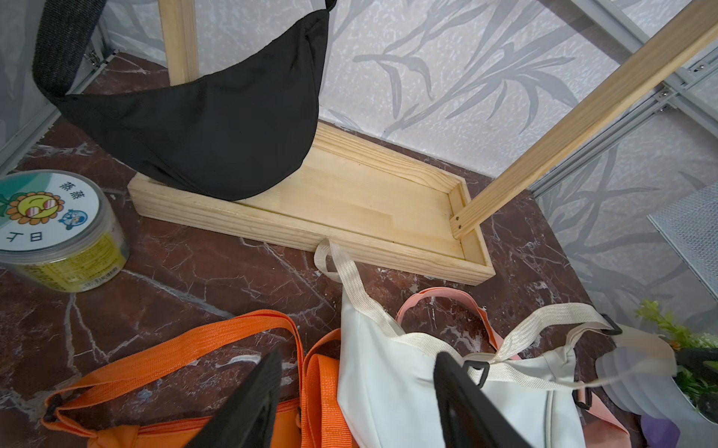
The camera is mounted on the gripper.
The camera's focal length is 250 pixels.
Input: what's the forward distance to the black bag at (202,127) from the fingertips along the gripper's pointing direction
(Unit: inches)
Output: 10.1 in
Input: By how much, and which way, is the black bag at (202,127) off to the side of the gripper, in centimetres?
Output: Left: 18.6 cm
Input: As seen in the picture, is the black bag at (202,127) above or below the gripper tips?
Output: Above
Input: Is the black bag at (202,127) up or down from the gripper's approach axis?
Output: Up
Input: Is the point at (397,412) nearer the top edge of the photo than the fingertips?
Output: No
